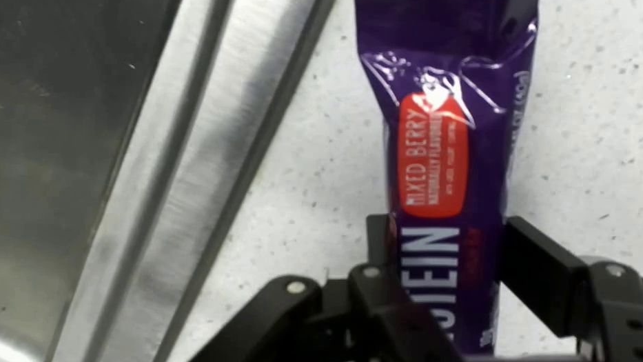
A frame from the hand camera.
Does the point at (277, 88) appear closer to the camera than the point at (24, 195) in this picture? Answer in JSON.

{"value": true}

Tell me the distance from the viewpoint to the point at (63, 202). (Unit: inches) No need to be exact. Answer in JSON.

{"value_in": 14}

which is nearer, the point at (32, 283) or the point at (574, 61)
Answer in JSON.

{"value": "point at (574, 61)"}

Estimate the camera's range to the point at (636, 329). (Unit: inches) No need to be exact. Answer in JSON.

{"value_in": 4}

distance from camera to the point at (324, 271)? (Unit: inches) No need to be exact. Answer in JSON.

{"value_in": 9}

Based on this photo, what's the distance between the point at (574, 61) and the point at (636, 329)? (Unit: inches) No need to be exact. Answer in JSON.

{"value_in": 5}

